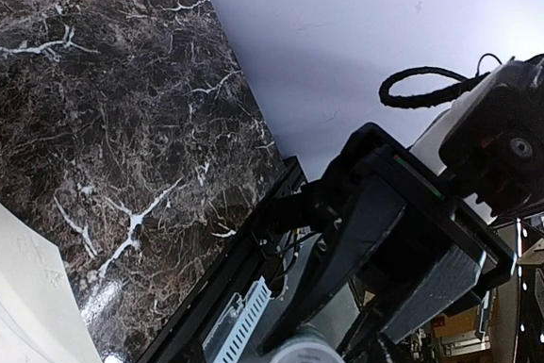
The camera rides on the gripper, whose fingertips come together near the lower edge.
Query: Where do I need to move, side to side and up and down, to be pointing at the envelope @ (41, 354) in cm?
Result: Left: 19.9 cm, then down: 12.0 cm
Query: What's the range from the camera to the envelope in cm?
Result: 18.9 cm
